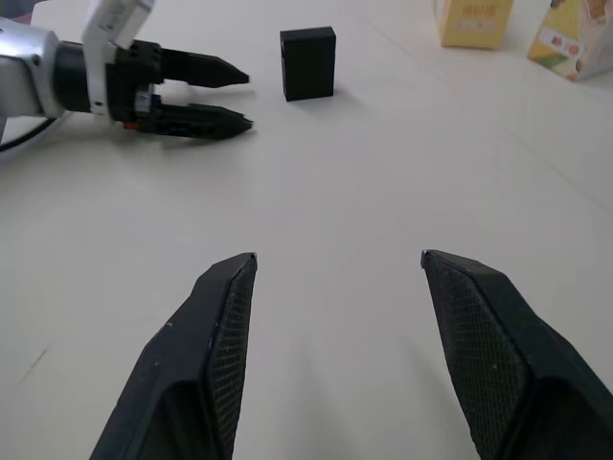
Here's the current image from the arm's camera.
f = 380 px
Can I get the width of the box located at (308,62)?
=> 4.6 centimetres.
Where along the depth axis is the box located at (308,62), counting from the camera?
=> 31.9 centimetres.
